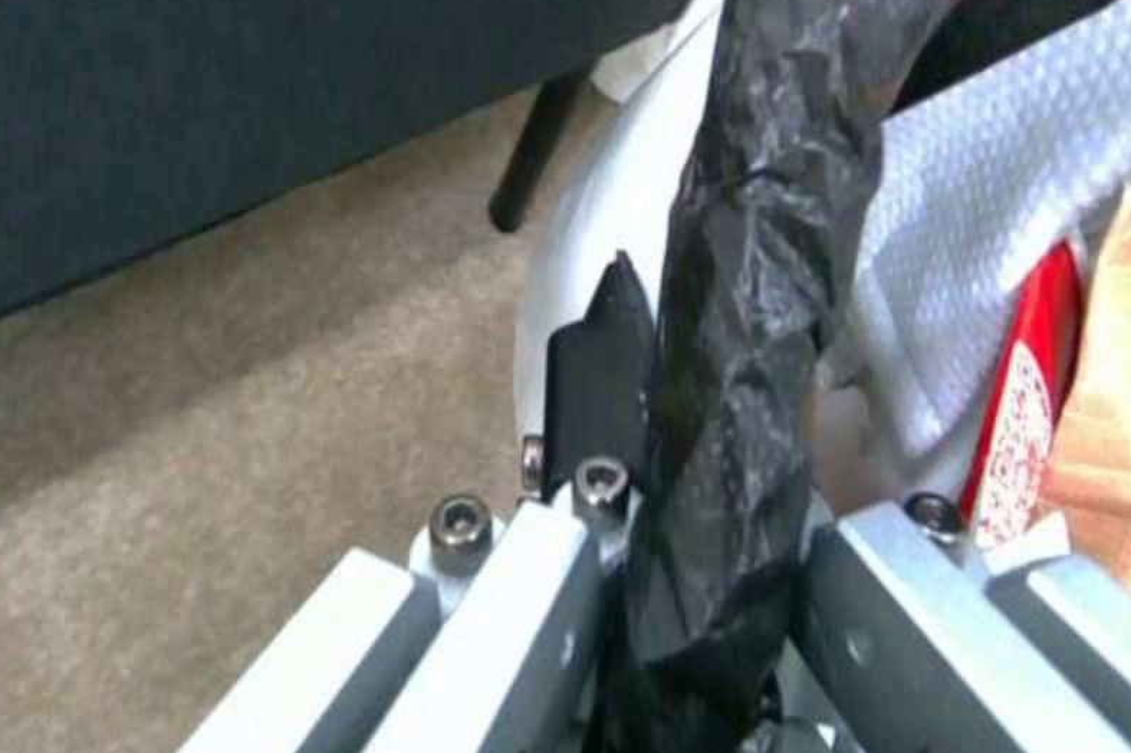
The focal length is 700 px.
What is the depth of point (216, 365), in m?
0.409
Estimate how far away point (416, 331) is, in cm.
46.5
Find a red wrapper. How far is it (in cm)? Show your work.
Location: (1035, 372)
Edge pixels: (995, 385), (1060, 403)
Size in pixels = √((1060 − 995)² + (403 − 385)²) = 67 px
Actual size ≈ 1.4 cm
Distance from the camera = focal length × actual size ÷ size in pixels = 700 × 1.4 ÷ 67 = 14.6 cm
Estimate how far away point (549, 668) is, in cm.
7.8
